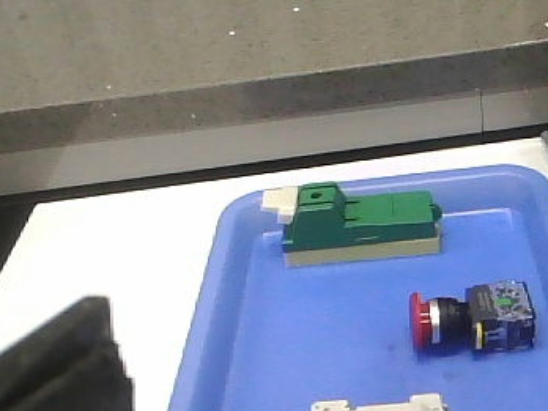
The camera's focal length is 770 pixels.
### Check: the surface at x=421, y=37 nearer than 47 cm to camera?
no

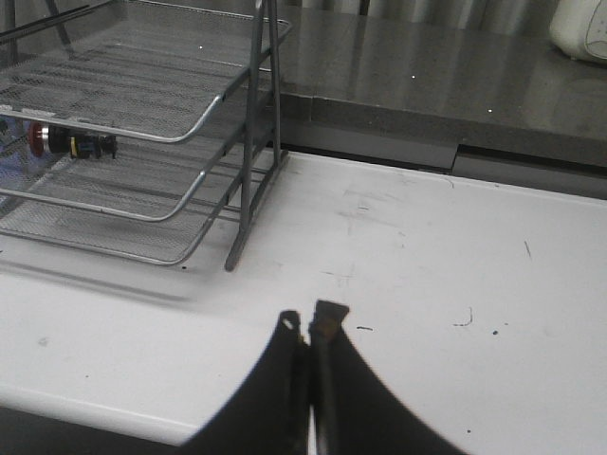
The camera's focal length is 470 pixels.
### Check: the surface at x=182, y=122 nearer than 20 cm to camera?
no

